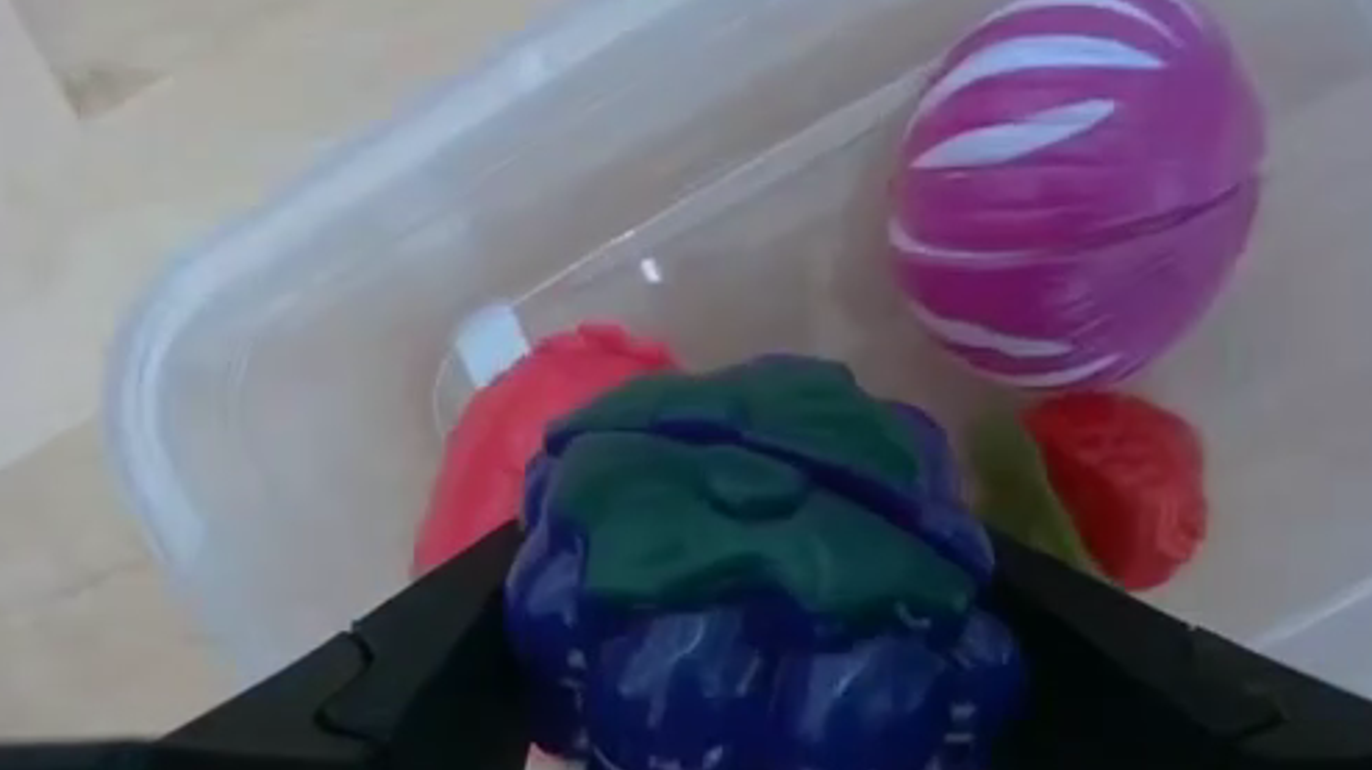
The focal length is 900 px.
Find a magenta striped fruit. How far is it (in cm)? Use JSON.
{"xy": [1076, 143], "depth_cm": 10.8}
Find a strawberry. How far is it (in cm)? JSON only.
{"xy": [1123, 485], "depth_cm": 12.9}
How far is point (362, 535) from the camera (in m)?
0.167
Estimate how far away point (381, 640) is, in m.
0.072
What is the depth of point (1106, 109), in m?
0.107
